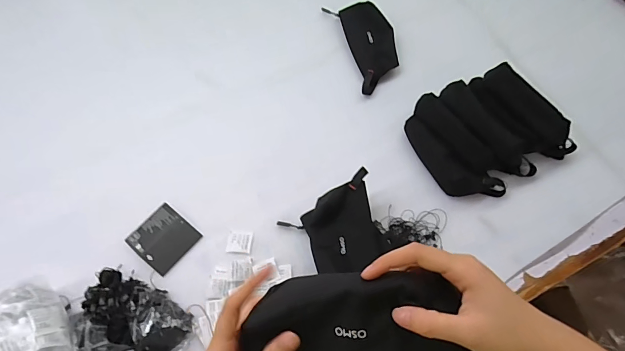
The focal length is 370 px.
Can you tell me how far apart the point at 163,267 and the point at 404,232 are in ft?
1.326

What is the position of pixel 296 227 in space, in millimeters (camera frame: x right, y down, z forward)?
(-26, 91, 634)

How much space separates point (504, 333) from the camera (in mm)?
247

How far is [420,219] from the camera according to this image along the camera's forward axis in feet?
2.045

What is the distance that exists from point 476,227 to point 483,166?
10.5cm

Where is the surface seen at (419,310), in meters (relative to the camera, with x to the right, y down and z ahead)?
(0.080, 0.101, 0.265)

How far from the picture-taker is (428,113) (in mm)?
664

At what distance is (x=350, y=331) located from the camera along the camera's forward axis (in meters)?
0.287

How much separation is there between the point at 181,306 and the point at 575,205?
0.675 meters

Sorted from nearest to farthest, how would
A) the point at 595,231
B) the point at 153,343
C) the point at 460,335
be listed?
1. the point at 460,335
2. the point at 153,343
3. the point at 595,231

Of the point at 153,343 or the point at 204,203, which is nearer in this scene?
the point at 153,343

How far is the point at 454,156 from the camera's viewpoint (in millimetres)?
622

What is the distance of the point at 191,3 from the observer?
0.939 meters

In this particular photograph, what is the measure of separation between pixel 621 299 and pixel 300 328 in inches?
45.54

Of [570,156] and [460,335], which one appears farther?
[570,156]

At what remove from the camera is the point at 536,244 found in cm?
58.2

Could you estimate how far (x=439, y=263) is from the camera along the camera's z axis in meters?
0.268

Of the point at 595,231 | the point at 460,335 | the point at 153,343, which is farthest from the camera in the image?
the point at 595,231

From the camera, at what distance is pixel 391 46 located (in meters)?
0.767

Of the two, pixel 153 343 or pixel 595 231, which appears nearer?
pixel 153 343

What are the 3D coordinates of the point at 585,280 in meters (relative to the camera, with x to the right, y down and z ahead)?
(0.832, 0.321, 1.062)

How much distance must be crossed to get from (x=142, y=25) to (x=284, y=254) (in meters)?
0.692

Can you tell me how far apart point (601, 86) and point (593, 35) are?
11.2 centimetres
